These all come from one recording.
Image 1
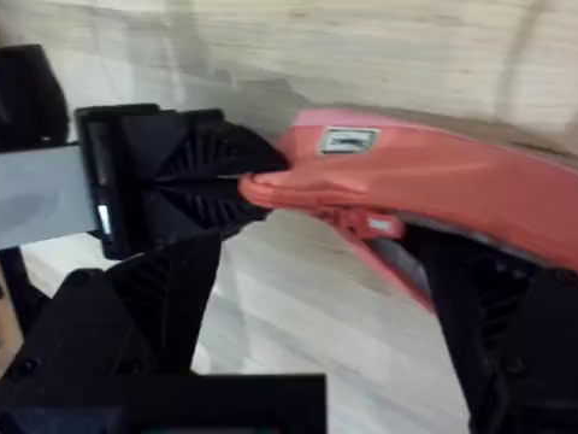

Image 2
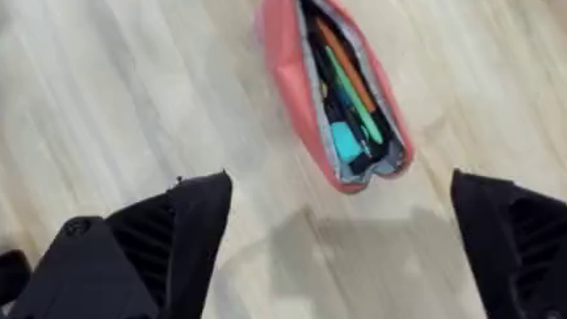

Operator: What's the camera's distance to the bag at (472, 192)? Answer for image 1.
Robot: Roughly 17.9 cm from the viewpoint.
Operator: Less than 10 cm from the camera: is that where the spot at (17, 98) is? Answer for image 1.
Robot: No
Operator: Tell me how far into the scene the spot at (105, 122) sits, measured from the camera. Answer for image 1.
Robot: Roughly 28.5 cm.
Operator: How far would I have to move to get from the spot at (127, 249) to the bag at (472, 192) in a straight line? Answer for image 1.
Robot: Best guess: 22.1 cm.
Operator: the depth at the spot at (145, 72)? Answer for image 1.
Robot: I'd estimate 42.3 cm.
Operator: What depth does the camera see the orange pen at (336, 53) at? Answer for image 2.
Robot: The orange pen at (336, 53) sits about 46.3 cm away.
